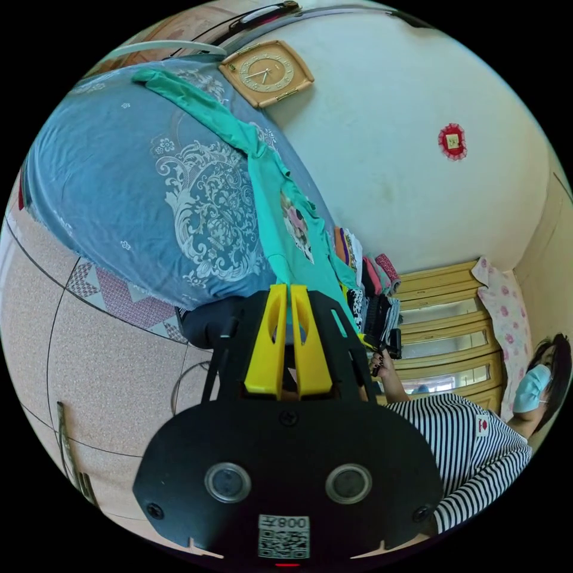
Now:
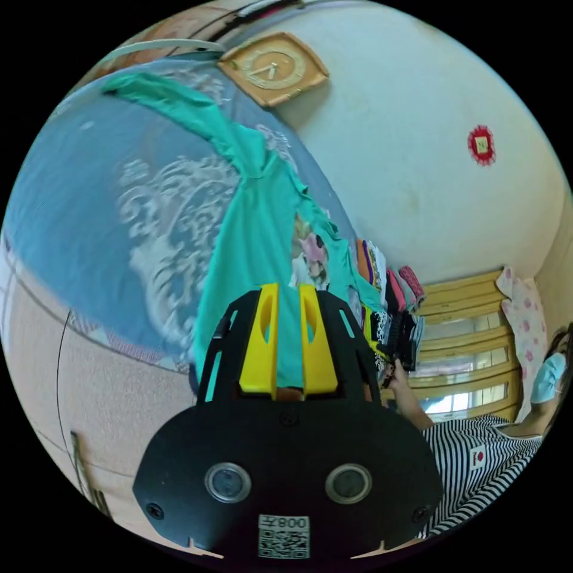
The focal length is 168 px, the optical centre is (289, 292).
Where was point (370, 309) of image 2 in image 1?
[347, 287]
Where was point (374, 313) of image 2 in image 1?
[350, 291]
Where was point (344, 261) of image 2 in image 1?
[322, 235]
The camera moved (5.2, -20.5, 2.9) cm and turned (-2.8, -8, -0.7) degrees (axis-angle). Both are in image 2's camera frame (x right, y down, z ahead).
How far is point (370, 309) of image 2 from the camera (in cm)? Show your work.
In image 1: (347, 287)
Lens distortion: too large to triangulate
Depth by eye ≈ 106.4 cm
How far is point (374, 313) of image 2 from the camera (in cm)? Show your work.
In image 1: (350, 291)
Lens distortion: too large to triangulate
Depth by eye ≈ 107.6 cm
